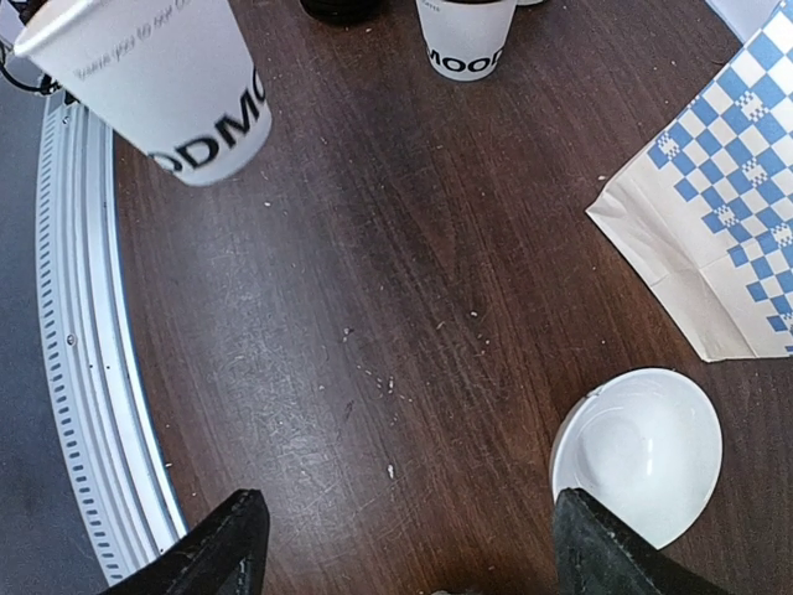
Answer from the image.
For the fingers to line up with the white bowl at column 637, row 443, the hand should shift 16.2 centimetres right.
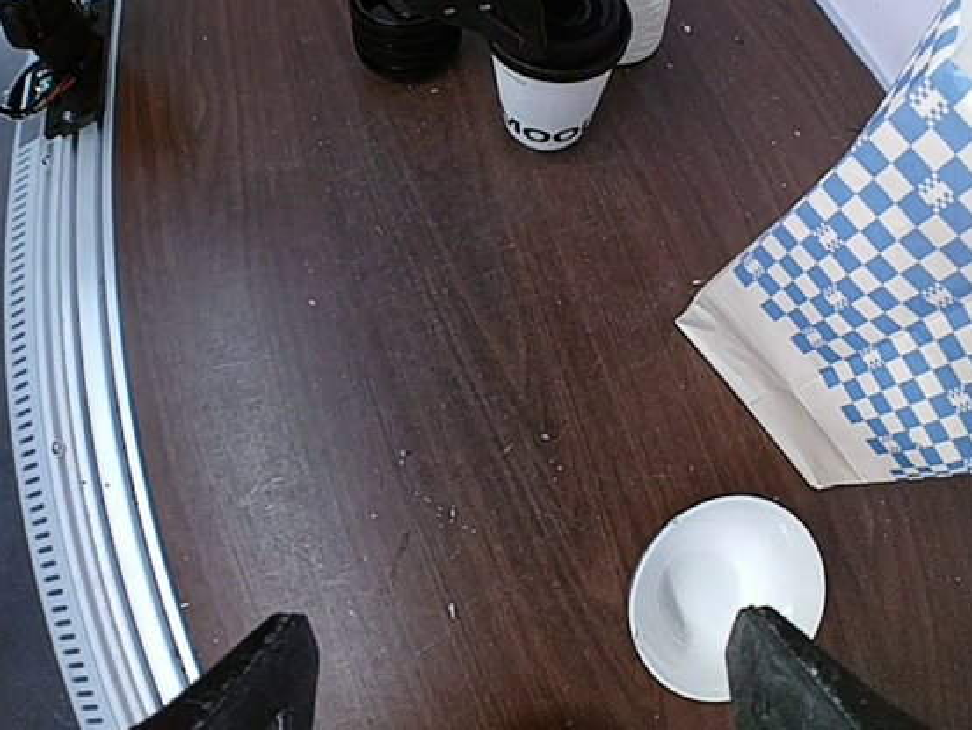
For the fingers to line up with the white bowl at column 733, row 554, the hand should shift 13.3 centimetres right.
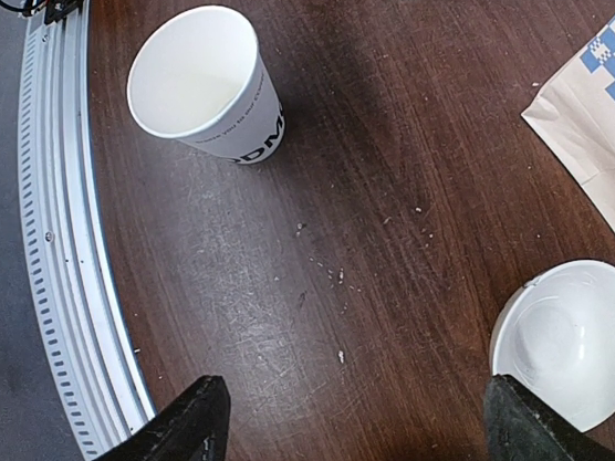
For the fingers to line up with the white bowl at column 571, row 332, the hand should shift 16.5 centimetres right.
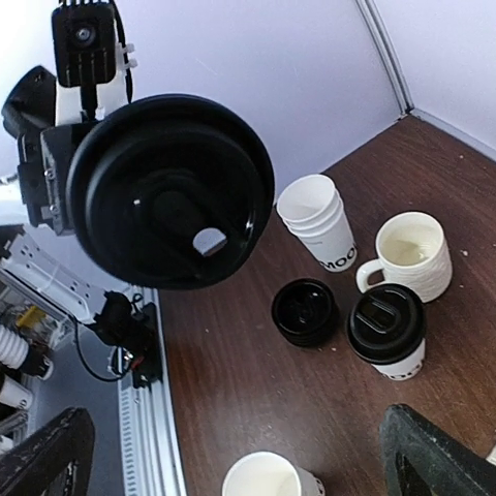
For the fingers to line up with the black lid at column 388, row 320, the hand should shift 15.4 centimetres right.
